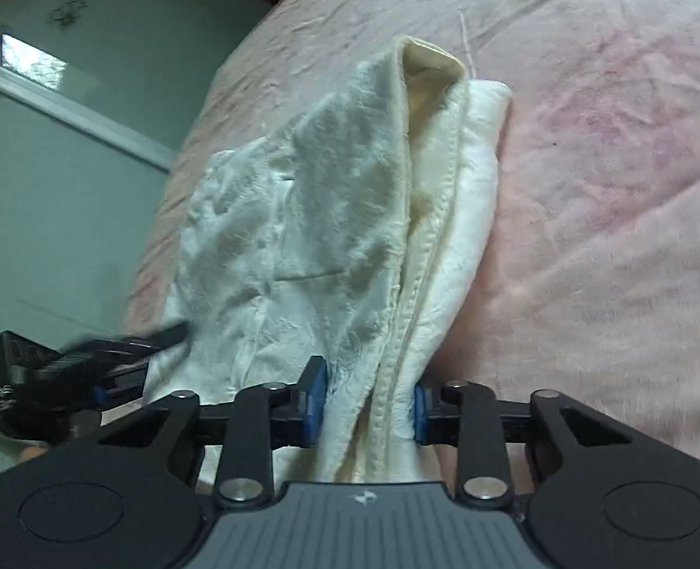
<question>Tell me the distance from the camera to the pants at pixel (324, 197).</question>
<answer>165 millimeters</answer>
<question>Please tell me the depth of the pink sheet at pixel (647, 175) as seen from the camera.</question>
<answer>106 millimeters</answer>
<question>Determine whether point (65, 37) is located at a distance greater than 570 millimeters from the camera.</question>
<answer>yes</answer>
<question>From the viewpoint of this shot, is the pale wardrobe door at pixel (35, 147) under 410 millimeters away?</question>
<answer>no</answer>
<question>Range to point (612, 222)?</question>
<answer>114 millimeters</answer>
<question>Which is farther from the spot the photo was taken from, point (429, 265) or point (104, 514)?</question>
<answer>point (429, 265)</answer>
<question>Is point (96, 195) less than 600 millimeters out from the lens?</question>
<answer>no</answer>
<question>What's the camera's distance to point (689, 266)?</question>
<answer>90 millimeters</answer>
